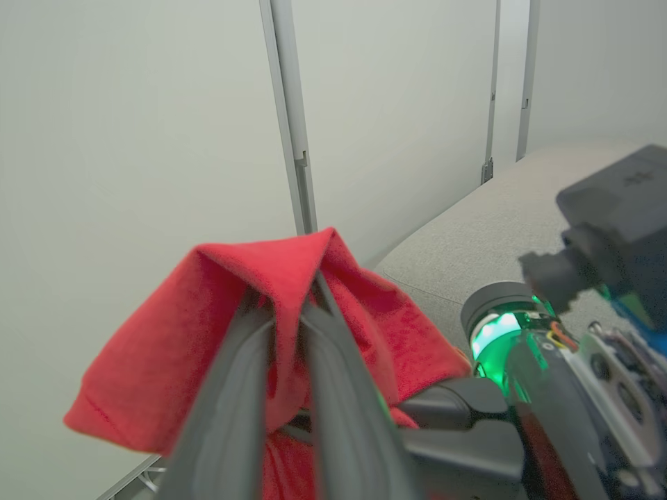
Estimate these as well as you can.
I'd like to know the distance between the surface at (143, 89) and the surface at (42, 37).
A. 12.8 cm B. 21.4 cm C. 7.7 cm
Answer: A
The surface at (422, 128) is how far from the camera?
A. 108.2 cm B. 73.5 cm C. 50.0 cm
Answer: A
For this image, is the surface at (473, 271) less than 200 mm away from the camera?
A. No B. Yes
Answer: A
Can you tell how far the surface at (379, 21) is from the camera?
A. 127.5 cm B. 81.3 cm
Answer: B
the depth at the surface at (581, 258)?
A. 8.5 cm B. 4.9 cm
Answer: A
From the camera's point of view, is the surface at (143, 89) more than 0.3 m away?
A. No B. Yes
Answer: B
